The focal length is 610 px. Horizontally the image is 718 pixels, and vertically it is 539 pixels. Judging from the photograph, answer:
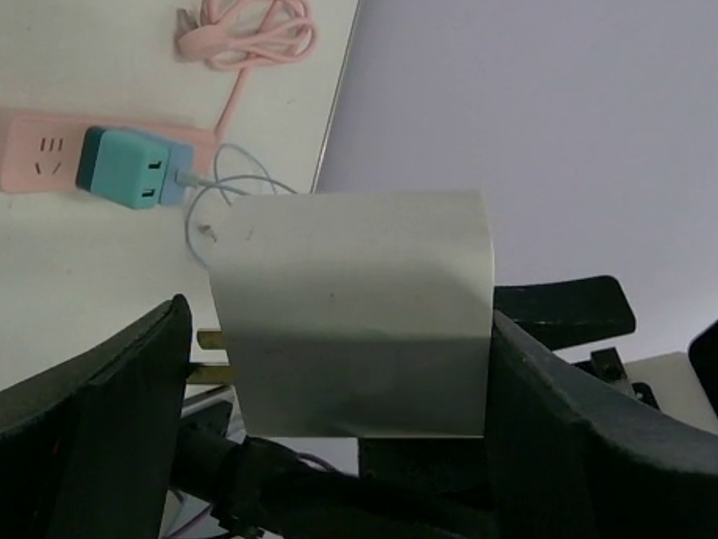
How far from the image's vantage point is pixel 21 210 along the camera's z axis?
376 millimetres

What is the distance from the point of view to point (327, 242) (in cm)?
12.1

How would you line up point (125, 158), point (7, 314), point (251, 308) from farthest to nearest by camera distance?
point (7, 314)
point (125, 158)
point (251, 308)

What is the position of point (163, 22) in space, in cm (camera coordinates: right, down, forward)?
(-14.6, -18.4, 44.8)

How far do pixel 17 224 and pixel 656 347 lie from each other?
70.8cm

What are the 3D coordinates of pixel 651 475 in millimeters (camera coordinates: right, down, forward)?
(30, 21, 62)

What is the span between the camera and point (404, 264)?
0.12 metres

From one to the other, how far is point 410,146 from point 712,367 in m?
0.67

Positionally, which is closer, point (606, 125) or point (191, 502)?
point (191, 502)

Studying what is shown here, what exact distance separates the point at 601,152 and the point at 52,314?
0.66 m

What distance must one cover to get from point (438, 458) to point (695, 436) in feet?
0.44

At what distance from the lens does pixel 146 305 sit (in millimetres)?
528

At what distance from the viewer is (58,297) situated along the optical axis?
427 mm

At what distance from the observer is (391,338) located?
12.7 cm

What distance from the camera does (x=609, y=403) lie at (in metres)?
0.09

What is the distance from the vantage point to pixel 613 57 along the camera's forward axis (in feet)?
2.52

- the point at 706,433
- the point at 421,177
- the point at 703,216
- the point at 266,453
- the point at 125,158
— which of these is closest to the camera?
the point at 706,433

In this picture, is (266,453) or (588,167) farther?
(588,167)

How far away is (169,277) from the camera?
0.55 metres

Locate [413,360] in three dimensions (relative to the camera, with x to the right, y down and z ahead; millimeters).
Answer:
(12, 19, 129)

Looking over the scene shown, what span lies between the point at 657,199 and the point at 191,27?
23.12 inches

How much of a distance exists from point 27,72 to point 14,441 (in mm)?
346

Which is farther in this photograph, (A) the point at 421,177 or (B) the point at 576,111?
(A) the point at 421,177
